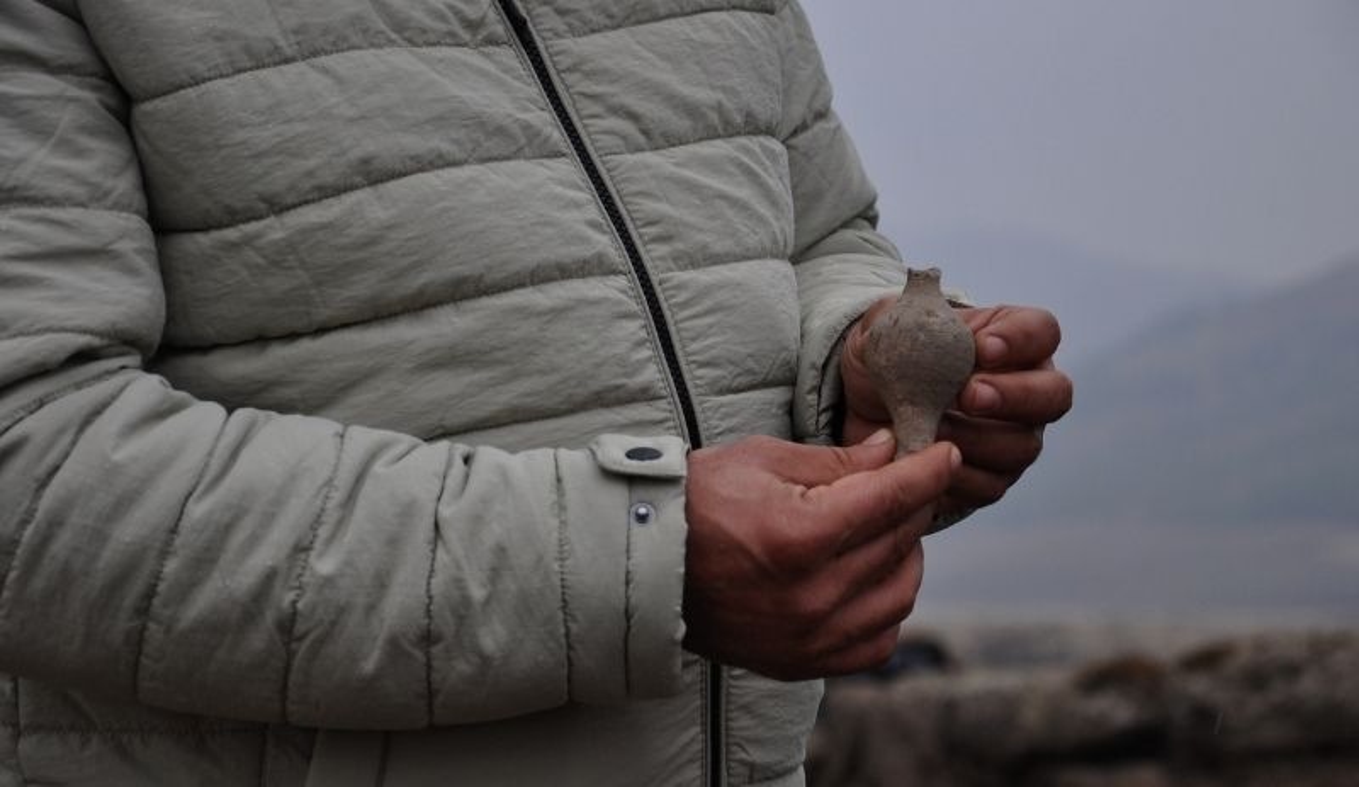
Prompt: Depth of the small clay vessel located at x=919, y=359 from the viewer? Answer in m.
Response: ~1.140 meters.

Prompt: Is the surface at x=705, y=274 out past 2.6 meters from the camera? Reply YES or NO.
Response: NO.

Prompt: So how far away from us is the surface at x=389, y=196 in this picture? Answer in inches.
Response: ~43.8 inches.

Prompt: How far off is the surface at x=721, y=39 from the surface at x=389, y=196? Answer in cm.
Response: ~22.2 centimeters.

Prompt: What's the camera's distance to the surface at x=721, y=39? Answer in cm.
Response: ~124.5 centimeters.

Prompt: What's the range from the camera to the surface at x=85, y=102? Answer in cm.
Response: ~107.2 centimeters.

